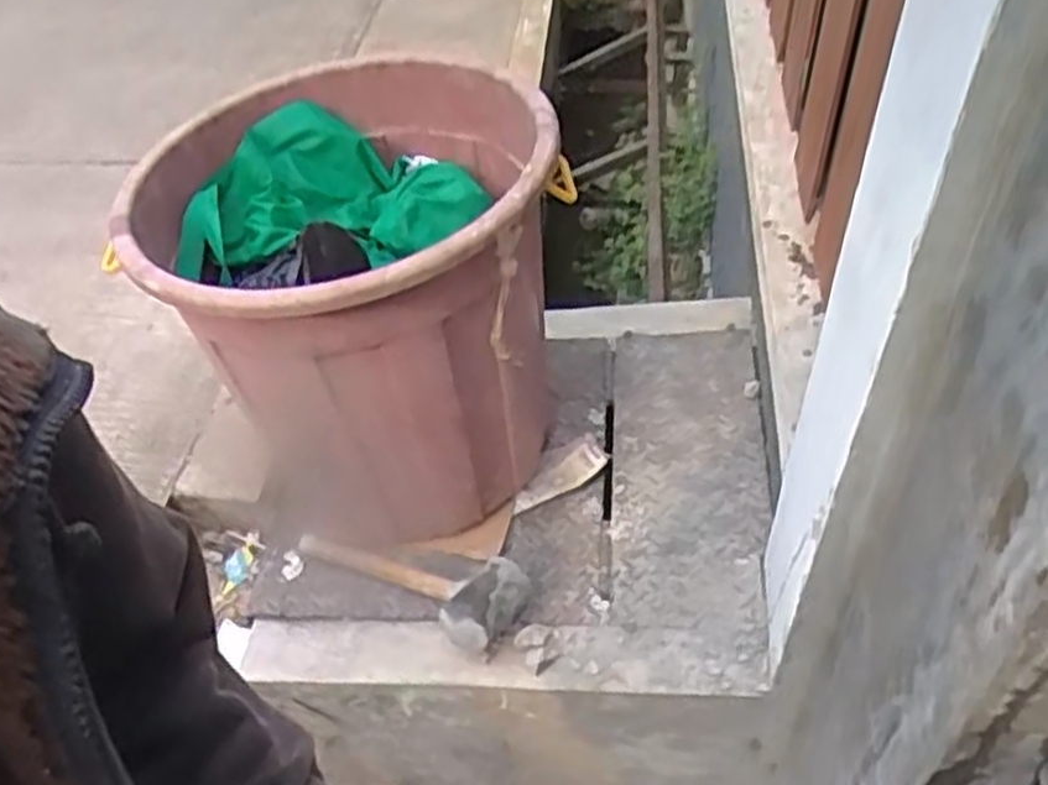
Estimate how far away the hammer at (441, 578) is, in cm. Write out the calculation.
Opposite edges: (304, 536), (488, 647)
True size across the view ≈ 26.7 cm
Size in the image = √((488 − 304)² + (647 − 536)²) = 215 px
Focal length ≈ 950 px
Distance from the camera = focal length × true size ÷ size in the image = 950 × 26.7 ÷ 215 = 118.0 cm
